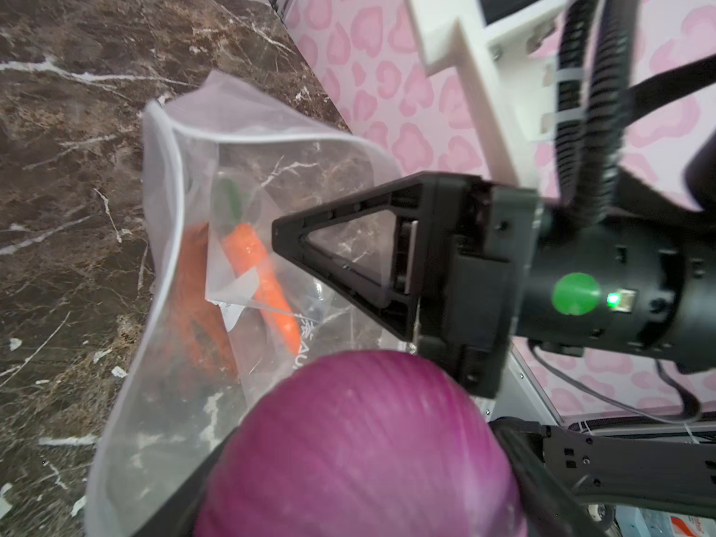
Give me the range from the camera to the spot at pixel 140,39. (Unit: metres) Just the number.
0.397
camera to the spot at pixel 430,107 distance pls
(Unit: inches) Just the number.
22.5
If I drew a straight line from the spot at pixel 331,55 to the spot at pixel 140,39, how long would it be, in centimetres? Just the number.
34.9
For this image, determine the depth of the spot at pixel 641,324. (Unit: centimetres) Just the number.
10.6
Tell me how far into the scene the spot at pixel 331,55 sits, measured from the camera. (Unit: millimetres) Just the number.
634
